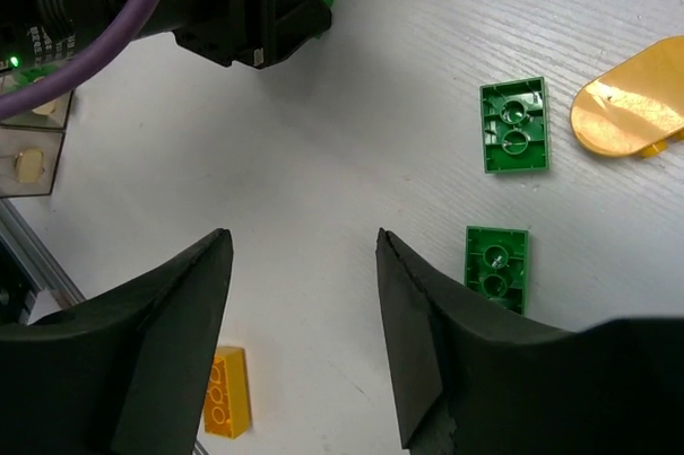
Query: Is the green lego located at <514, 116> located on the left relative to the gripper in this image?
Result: no
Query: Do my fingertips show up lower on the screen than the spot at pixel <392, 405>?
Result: no
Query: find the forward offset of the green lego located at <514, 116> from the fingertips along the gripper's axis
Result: 9.9 cm
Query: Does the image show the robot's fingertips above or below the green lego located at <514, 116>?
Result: below
